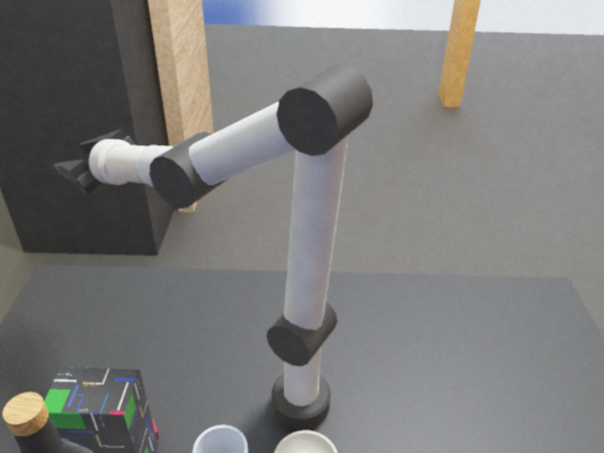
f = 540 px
The spot at (x=451, y=331) appears at a camera distance of 92.5 cm.
The box located at (x=102, y=410) appears at a camera distance of 60.8 cm.
The spot at (x=331, y=383) appears at a camera distance of 83.6 cm.
The spot at (x=553, y=197) appears at a camera distance of 260.0 cm.
The spot at (x=59, y=430) appears at a camera distance of 62.5 cm.
